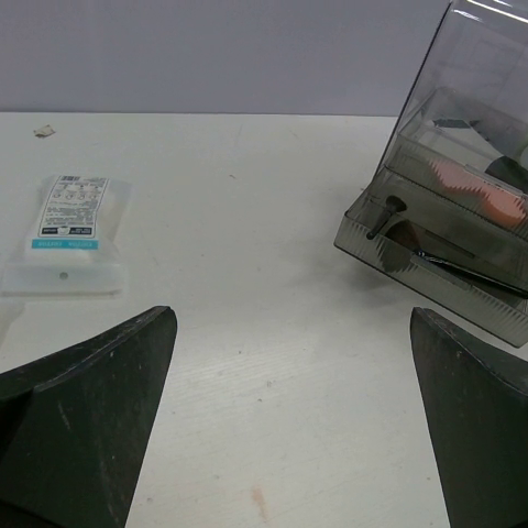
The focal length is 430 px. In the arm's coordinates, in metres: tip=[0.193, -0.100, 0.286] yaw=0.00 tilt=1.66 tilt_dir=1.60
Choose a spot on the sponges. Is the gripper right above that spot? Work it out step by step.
Sponges: pixel (497, 208)
Going straight down, the gripper lands at: (211, 526)
Gap right in the picture ≈ 0.272 m
Gap up in the picture ≈ 0.319 m
Picture right, in the arm's axes = (cos(yaw), sin(yaw)) = (cos(0.00), sin(0.00)) = (1.000, 0.000)
Picture up, in the arm's axes = (-sin(yaw), cos(yaw)) = (0.000, 1.000)
Move = gap right · picture right + gap up · picture up = 0.272 · (1.000, 0.000) + 0.319 · (0.000, 1.000) = (0.272, 0.319) m
Target = tip + move = (0.193, -0.100) + (0.272, 0.319) = (0.465, 0.219) m
Distance to move = √(0.272² + 0.319²) = 0.419 m
Lined up (within 0.02 m)? 0.419 ≥ 0.02, so no
